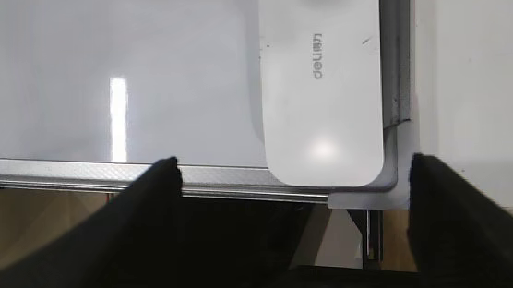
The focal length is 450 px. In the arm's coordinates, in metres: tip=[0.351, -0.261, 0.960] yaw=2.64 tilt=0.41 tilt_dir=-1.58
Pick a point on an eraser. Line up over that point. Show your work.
Eraser: pixel (319, 58)
Where the gripper would land: (332, 126)
Gap right in the image ≈ -0.006 m
Gap up in the image ≈ 0.034 m
Image right, in the arm's axes = (cos(yaw), sin(yaw)) = (cos(2.64), sin(2.64)) = (-0.877, 0.481)
Image up, in the arm's axes = (-sin(yaw), cos(yaw)) = (-0.481, -0.877)
Move = gap right × image right + gap up × image up = -0.006 × (-0.877, 0.481) + 0.034 × (-0.481, -0.877) = (-0.011, -0.033) m
Goal = tip + move = (0.351, -0.261) + (-0.011, -0.033) = (0.340, -0.294) m
Distance to move = √((-0.011)² + (-0.033)²) = 0.035 m
Lined up before the move (within 0.02 m)? 0.035 ≥ 0.02, so no
